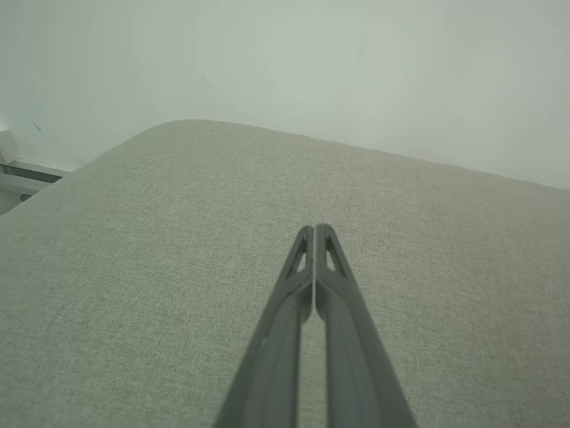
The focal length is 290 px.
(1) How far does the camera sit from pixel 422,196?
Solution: Approximately 338mm.
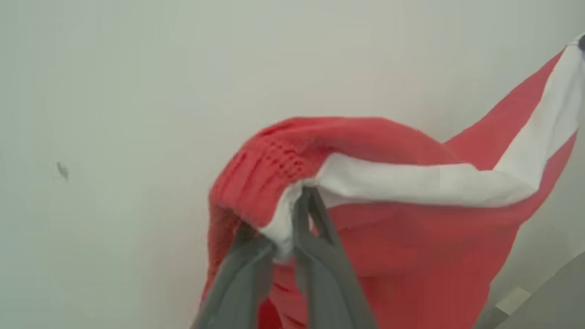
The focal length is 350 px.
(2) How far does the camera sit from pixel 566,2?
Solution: Approximately 481mm.
